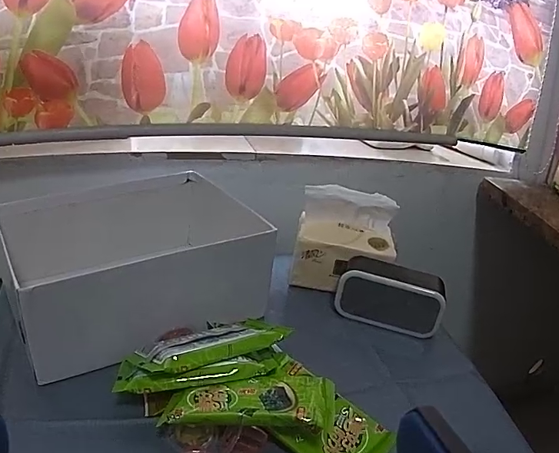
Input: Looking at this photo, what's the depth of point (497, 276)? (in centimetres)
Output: 103.3cm
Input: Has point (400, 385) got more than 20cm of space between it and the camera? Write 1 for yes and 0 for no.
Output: 1
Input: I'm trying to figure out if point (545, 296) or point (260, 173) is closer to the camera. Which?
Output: Point (260, 173)
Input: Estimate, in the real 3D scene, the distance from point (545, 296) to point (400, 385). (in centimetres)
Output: 87.7cm
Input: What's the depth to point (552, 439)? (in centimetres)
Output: 122.1cm
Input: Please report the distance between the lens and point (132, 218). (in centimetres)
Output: 62.8cm
